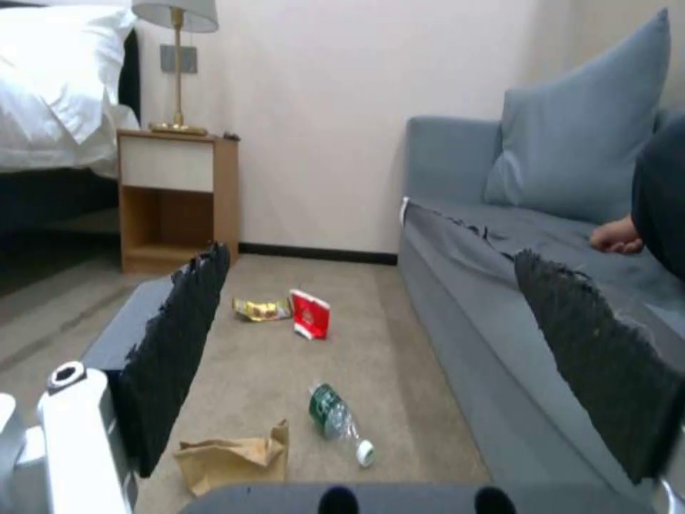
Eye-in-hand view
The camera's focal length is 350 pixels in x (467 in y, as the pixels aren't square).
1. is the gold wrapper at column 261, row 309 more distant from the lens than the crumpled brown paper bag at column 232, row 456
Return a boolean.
true
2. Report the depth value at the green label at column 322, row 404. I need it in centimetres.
about 69.3 centimetres
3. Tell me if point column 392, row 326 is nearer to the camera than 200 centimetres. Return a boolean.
true
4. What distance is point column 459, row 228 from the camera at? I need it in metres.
about 0.875 metres
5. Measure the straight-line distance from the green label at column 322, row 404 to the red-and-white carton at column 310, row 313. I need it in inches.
about 16.2 inches
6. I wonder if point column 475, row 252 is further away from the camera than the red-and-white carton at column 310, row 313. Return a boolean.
false
